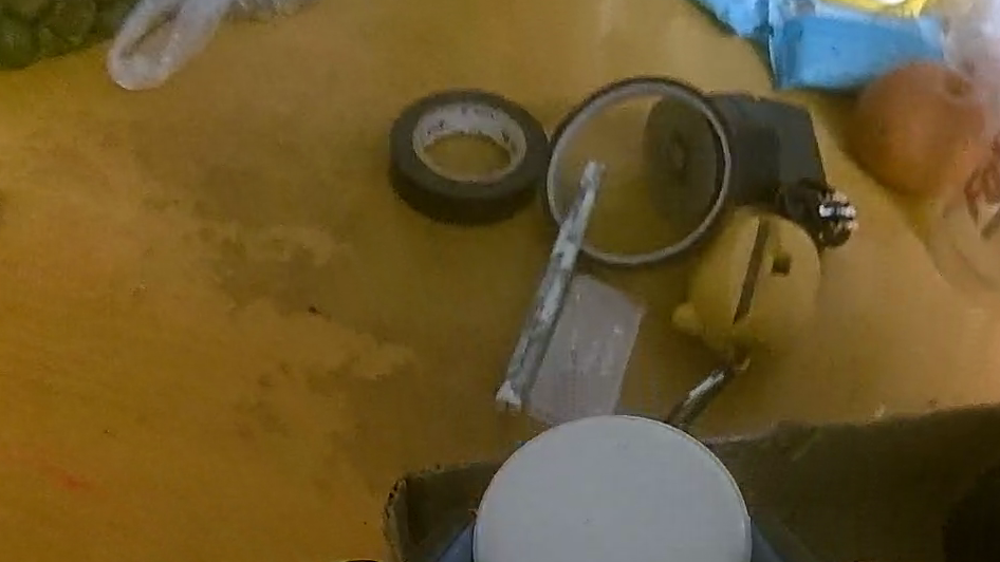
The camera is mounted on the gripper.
(1) Is the black tape roll too wide for the jaws at an opening of 12 centimetres?
Solution: No.
(2) Which direction on screen, down or up, brings the brown fruit seen at (917,125) to the white round container seen at (611,535)?
Solution: Down.
(3) To put the brown fruit seen at (917,125) where the black tape roll is, should it go right or left in the photo?
Solution: Left.
(4) If someone dragged the white round container seen at (611,535) to the brown fruit seen at (917,125), would that drag bring the object closer to the camera or farther from it?
Solution: Farther.
